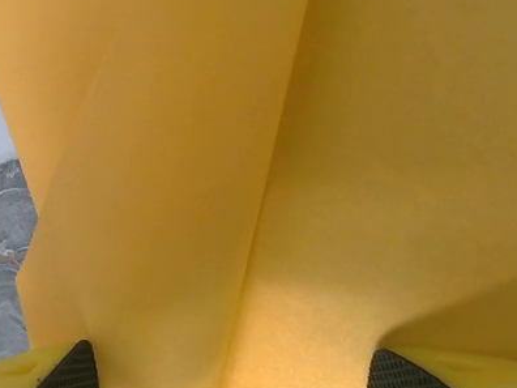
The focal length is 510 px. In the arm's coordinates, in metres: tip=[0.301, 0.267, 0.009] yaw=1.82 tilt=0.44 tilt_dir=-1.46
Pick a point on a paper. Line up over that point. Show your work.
Paper: pixel (368, 88)
Where the gripper would land: (258, 338)
Error right in the image ≈ 0.018 m
Error up in the image ≈ 0.050 m
Image right, in the arm's axes = (cos(yaw), sin(yaw)) = (cos(1.82), sin(1.82)) = (-0.247, 0.969)
Image up, in the arm's axes = (-sin(yaw), cos(yaw)) = (-0.969, -0.247)
Move = error right × image right + error up × image up = 0.018 × (-0.247, 0.969) + 0.050 × (-0.969, -0.247) = (-0.053, 0.005) m
Target = tip + move = (0.301, 0.267) + (-0.053, 0.005) = (0.248, 0.272) m
Length of the move = √((-0.053)² + 0.005²) = 0.053 m
Lined up before moving (within 0.02 m)? 0.053 ≥ 0.02, so no
